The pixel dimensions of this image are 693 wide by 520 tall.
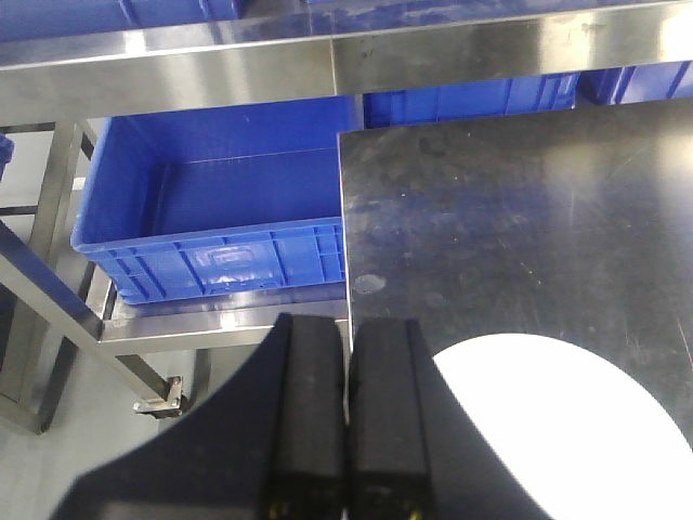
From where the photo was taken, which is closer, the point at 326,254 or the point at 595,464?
the point at 595,464

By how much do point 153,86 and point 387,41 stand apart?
20.0 centimetres

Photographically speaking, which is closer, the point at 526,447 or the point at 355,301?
the point at 526,447

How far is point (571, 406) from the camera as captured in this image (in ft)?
1.055

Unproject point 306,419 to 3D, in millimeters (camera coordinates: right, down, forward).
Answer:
(-4, 29, 84)

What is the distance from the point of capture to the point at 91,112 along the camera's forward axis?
47.5 cm

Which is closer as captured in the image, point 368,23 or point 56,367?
point 368,23

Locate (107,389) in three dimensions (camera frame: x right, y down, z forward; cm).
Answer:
(-52.5, 35.6, 125.5)

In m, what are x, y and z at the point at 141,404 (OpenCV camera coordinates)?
(-0.399, 0.349, 1.118)

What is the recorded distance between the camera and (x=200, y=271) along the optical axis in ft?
2.761

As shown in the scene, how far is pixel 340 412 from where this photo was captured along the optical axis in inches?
3.45

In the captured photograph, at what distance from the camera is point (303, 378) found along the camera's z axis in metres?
0.094

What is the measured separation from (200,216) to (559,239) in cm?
71.3

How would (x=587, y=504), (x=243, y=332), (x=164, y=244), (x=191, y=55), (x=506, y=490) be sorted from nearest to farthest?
1. (x=506, y=490)
2. (x=587, y=504)
3. (x=191, y=55)
4. (x=164, y=244)
5. (x=243, y=332)

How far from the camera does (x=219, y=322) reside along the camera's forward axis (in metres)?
0.863

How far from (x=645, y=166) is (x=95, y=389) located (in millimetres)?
1216

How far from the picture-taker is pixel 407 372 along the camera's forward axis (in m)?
0.094

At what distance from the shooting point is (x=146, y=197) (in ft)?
3.328

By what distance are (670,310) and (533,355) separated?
5.07 inches

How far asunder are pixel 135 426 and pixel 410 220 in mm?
994

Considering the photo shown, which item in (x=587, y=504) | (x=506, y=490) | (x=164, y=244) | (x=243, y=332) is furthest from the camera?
(x=243, y=332)

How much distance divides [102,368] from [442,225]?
3.628 ft

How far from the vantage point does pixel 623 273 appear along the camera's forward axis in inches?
15.91
